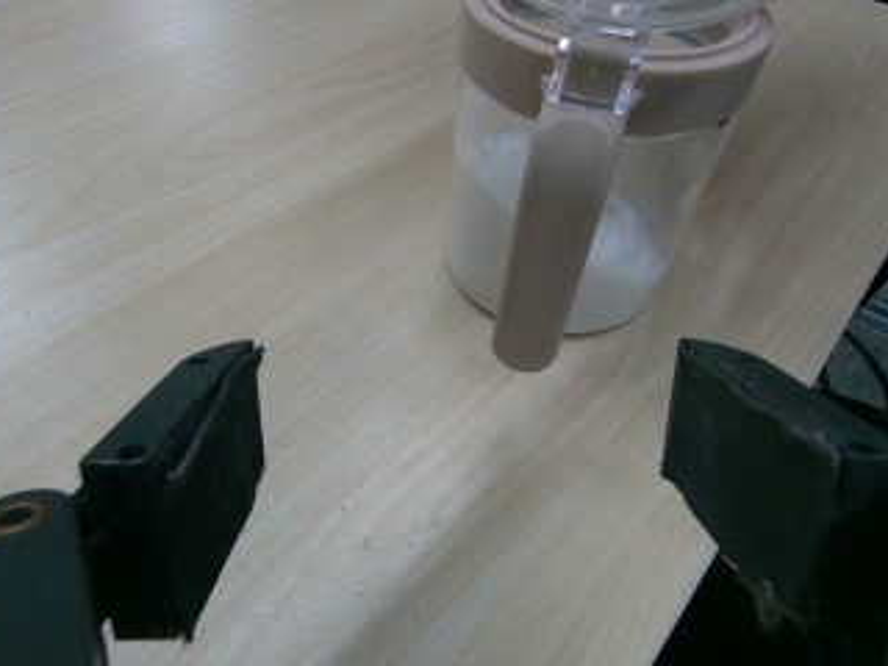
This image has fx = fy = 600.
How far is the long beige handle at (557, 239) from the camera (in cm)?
13.2
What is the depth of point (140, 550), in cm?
6.6
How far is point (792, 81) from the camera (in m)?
0.334
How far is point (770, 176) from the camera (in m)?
0.270
